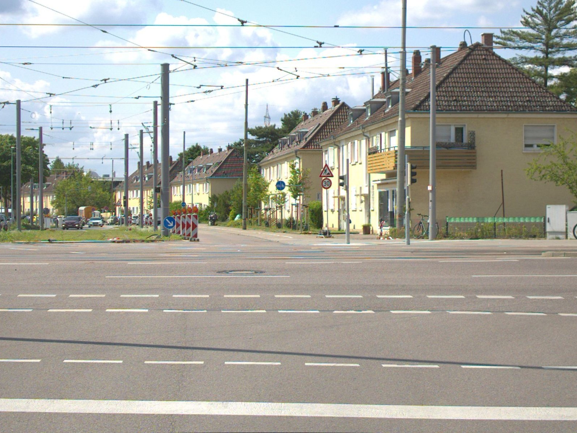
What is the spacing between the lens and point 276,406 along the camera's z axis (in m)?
9.02

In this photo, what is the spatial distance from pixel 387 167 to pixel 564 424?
191ft

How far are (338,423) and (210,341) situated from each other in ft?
14.0

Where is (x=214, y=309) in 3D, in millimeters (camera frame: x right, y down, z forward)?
(-925, 1162, 15472)

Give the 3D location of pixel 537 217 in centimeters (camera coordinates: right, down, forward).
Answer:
(1032, 4, 5148)

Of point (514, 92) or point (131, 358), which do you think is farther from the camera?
point (514, 92)

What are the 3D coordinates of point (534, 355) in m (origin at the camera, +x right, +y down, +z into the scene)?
(2.38, 1.33, 11.96)

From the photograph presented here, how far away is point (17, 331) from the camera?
42.9 feet

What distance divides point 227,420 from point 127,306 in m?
7.58

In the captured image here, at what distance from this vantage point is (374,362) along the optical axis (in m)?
11.4

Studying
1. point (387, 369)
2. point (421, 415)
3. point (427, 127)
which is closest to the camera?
point (421, 415)

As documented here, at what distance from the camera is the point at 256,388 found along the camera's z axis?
32.4 ft

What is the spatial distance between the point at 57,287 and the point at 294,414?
33.1 ft

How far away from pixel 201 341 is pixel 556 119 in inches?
2115

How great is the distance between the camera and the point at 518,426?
335 inches

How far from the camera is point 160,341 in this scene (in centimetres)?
1240

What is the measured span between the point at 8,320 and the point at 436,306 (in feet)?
18.0

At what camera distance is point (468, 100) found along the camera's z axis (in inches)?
2509

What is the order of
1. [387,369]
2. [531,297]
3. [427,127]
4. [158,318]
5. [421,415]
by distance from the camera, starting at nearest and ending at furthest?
[421,415] < [387,369] < [158,318] < [531,297] < [427,127]

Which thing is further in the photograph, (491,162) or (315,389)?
(491,162)

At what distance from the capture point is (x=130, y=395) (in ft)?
30.4

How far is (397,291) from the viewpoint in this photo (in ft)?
59.4

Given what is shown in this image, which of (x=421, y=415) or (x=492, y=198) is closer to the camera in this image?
(x=421, y=415)
